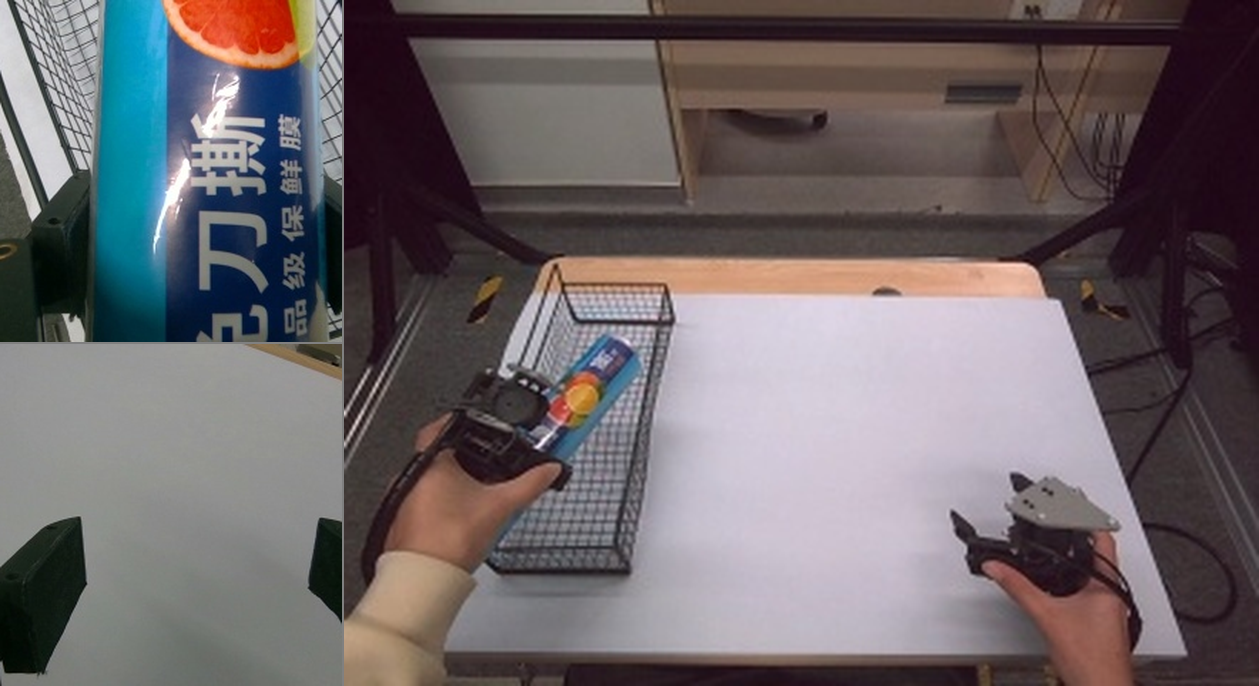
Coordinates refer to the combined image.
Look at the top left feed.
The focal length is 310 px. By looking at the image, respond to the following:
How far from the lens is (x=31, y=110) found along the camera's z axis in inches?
9.86

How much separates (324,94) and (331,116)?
0.050 ft

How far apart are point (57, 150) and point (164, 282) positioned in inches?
8.45

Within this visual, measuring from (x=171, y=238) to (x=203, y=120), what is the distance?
2.1 centimetres

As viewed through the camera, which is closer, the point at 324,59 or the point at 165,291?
the point at 165,291

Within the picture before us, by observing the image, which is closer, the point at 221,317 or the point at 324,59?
the point at 221,317

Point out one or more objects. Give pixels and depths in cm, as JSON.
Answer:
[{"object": "box", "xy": [207, 171], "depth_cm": 5.3}]

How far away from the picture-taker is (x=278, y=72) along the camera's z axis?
0.185 feet

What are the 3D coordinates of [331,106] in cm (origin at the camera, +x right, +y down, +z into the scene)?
(10.6, -4.3, 20.6)

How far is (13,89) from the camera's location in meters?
0.254

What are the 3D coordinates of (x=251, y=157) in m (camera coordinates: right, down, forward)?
(0.014, -0.002, 0.054)

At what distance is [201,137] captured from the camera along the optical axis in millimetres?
54

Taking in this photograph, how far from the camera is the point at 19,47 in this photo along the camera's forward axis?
25.3 centimetres

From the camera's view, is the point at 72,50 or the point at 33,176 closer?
the point at 33,176

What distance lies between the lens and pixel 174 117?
5.5cm

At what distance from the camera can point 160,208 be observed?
0.054m

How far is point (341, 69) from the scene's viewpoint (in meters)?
0.204
